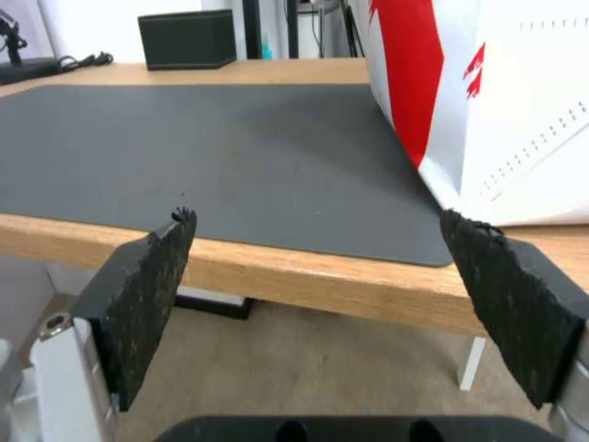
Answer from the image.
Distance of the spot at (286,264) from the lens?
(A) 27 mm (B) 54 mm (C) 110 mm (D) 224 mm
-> D
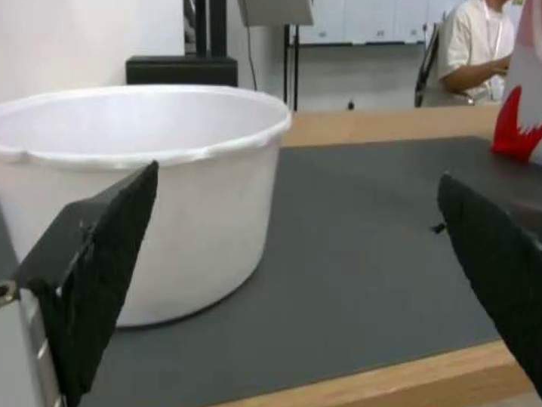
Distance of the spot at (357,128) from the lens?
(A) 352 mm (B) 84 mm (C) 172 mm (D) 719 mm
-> D
